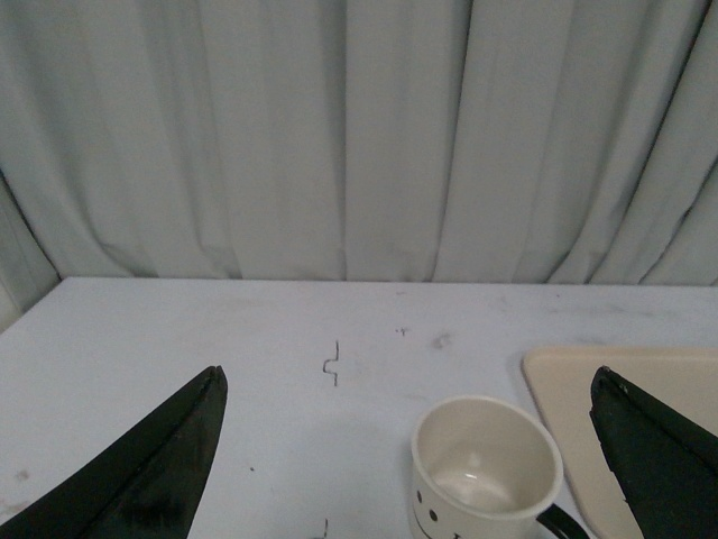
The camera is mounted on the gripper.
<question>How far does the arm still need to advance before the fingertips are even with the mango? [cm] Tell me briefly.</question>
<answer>There isn't a mango in this view.</answer>
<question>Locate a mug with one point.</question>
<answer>(482,477)</answer>
